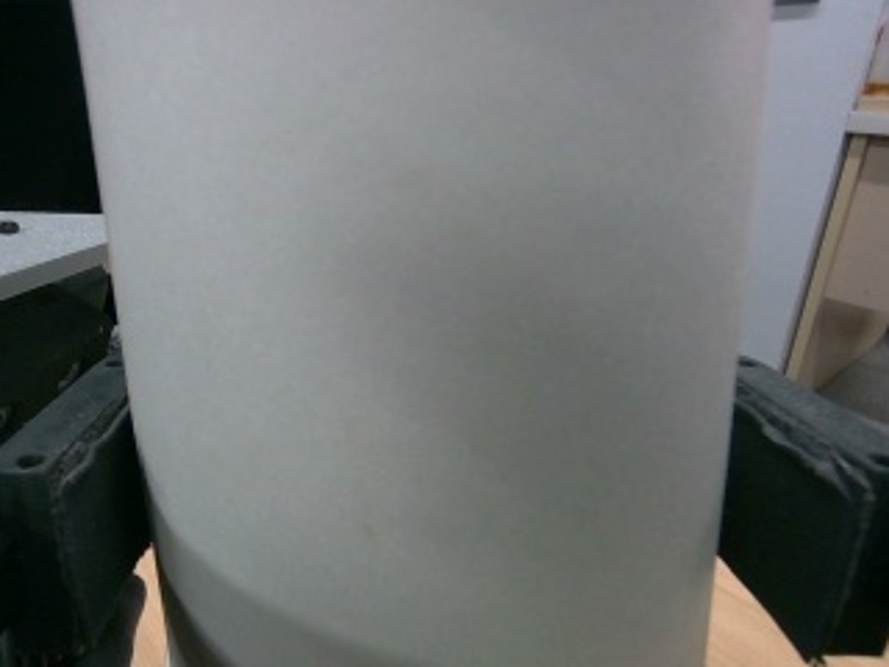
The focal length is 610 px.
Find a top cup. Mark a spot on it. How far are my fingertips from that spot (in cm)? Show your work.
Where the fingertips would meet: pixel (416, 368), depth ≈ 11.2 cm
Top cup: pixel (420, 279), depth ≈ 5.1 cm
Forward = object depth - fingertip depth = 5.1 - 11.2 = -6.1 cm
Right of the fingertips ≈ -0.4 cm
Down from the fingertips ≈ -1.1 cm
Total distance = √(forward² + right² + down²) = √((-6.1)² + (-0.4)² + (-1.1)²) = 6.2 cm
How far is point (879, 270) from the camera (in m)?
1.241
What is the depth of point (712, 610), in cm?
38.0
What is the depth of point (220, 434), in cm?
6.1
